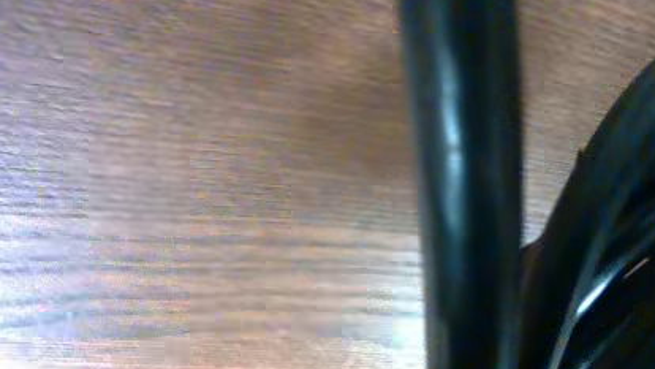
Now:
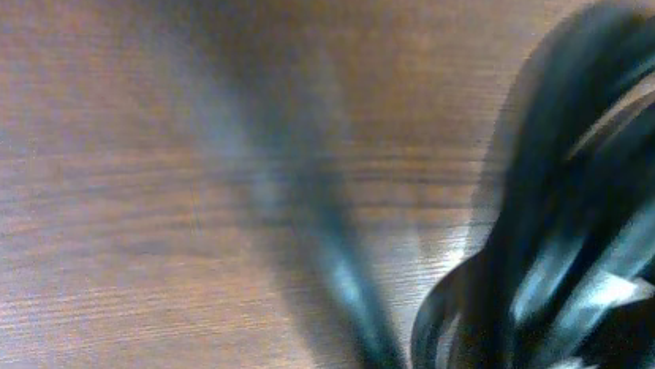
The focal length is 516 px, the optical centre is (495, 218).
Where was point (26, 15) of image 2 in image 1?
[293, 69]
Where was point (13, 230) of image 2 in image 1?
[215, 297]
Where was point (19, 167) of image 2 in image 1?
[239, 233]
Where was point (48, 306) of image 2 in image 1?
out of view
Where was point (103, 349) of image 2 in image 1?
out of view
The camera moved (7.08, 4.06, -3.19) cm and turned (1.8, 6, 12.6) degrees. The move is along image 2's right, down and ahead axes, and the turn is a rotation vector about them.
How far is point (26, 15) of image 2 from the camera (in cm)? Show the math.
Match in image 1: (293, 69)
Lens distortion: too large to triangulate
Depth by eye: about 15.0 cm
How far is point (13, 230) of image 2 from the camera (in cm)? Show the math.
Match in image 1: (215, 297)
Lens distortion: too large to triangulate
Depth by eye: about 16.4 cm
